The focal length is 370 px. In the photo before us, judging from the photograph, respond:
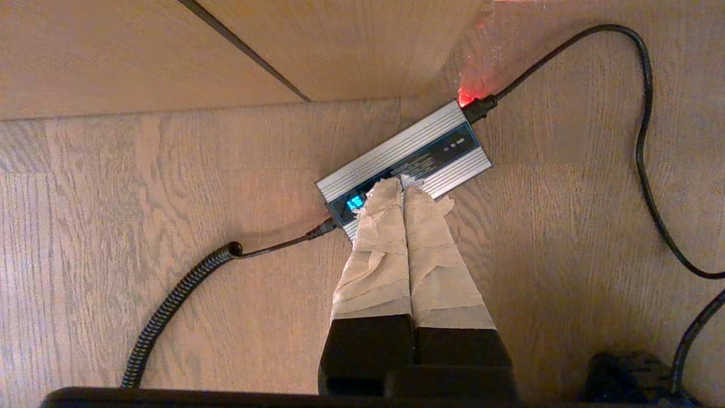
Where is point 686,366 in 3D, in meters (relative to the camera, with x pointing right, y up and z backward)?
(0.508, -0.246, -0.573)

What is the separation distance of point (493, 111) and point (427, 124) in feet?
0.382

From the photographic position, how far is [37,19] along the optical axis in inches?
8.22

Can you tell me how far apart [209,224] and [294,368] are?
10.48 inches

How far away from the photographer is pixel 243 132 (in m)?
0.543

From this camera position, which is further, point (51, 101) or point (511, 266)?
point (511, 266)

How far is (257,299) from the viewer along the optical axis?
57.8cm

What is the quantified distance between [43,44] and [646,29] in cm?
67.9

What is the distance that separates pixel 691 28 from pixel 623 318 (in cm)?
42.7

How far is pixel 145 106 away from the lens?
1.595 ft

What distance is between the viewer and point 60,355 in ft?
1.980

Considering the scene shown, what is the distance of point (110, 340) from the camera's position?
596mm

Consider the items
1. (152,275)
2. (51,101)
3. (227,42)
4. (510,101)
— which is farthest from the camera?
(152,275)

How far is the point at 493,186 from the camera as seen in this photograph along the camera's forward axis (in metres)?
0.543

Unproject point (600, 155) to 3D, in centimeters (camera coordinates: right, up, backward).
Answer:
(34.6, 7.9, -53.3)

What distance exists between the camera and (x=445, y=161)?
489 mm

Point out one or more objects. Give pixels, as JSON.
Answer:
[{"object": "coiled cable", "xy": [175, 294]}]

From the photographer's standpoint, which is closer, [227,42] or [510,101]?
[227,42]
